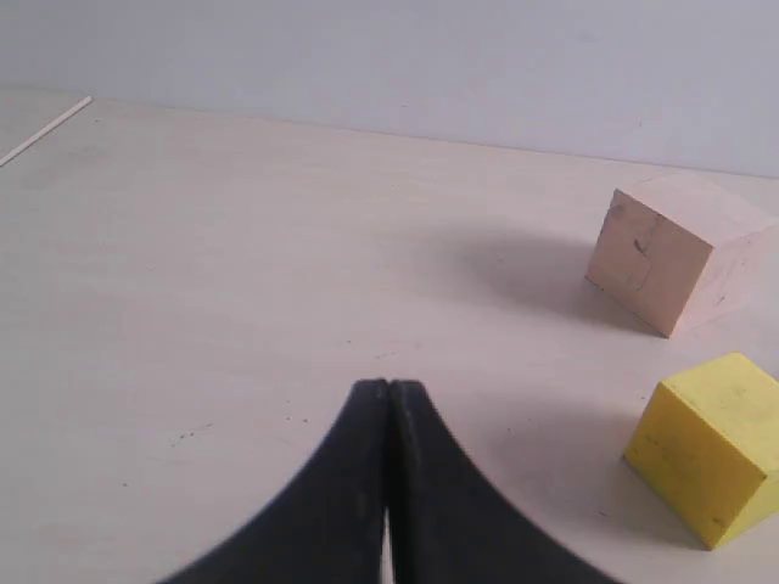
> A scanner reads this picture one horizontal line at a time, beginning with the bottom line. Which of the yellow cube at column 713, row 444 or the large pale wooden cube at column 676, row 251 does it reach first?
a. the large pale wooden cube
b. the yellow cube
b
> In top-left-origin pixel coordinates, would checking whether the y of the large pale wooden cube at column 676, row 251 is below the y of the yellow cube at column 713, row 444 numerically return true?
a. no
b. yes
b
